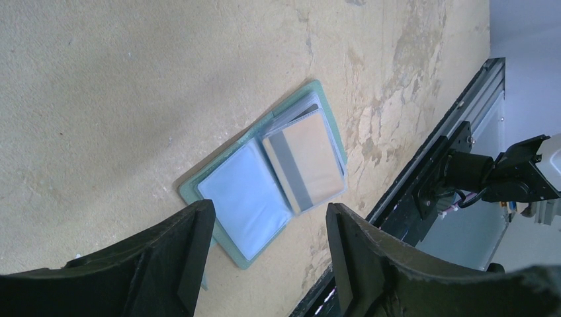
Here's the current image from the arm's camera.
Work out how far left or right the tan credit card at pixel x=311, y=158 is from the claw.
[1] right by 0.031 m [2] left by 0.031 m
1
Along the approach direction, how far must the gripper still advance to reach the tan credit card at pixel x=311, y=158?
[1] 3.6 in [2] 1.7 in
1
